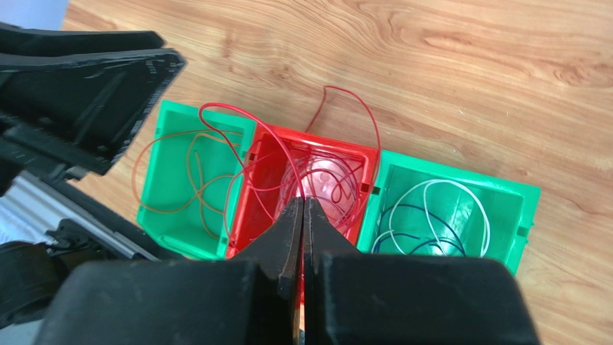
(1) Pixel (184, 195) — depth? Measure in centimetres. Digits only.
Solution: 39.1
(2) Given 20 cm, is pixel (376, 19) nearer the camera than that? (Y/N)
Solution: N.
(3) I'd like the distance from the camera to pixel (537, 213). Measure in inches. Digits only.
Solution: 11.5
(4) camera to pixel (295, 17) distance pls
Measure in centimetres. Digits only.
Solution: 37.5
